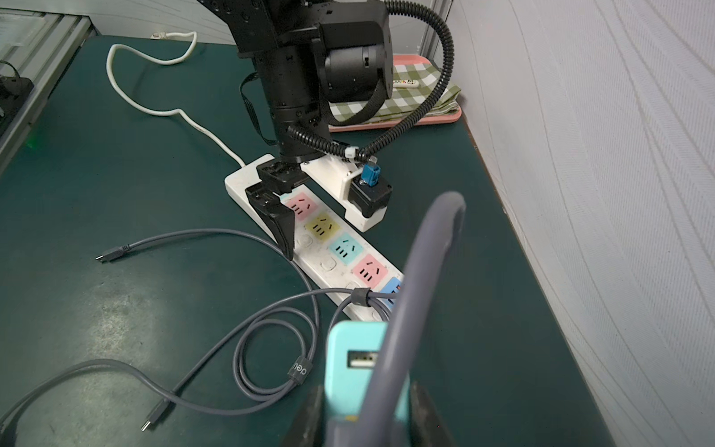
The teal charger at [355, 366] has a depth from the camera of 8.0 centimeters.
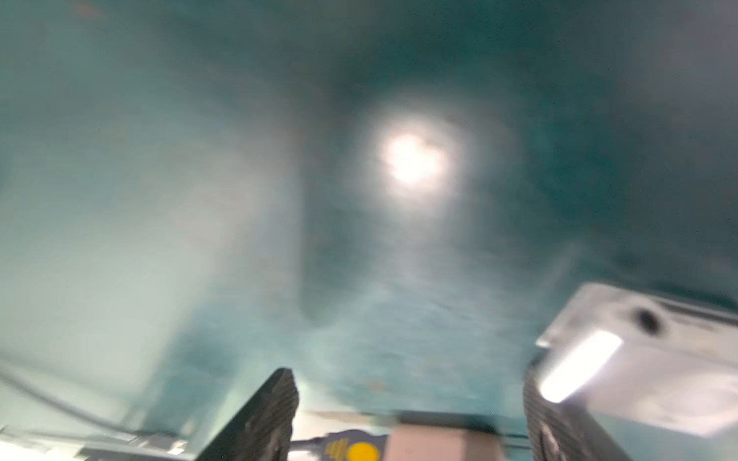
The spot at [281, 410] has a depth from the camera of 9.3 centimeters.
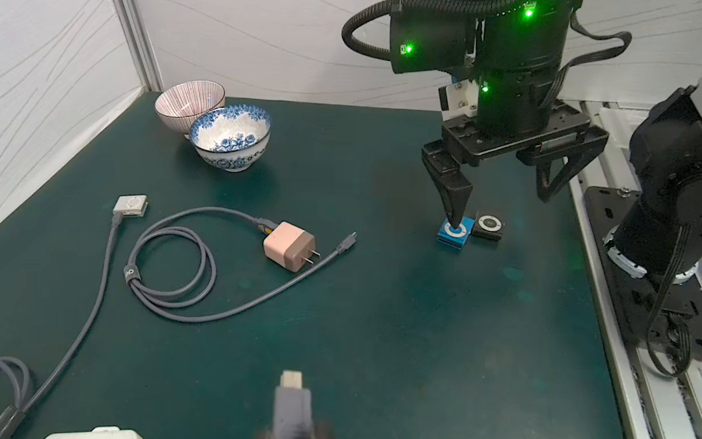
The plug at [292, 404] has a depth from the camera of 9.0 centimeters.
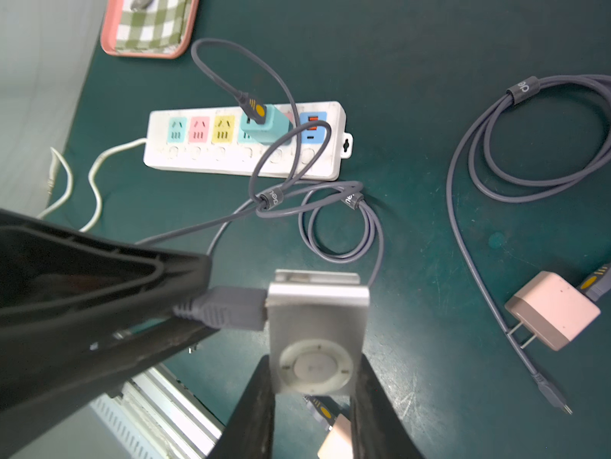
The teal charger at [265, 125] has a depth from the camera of 26.9 centimeters.
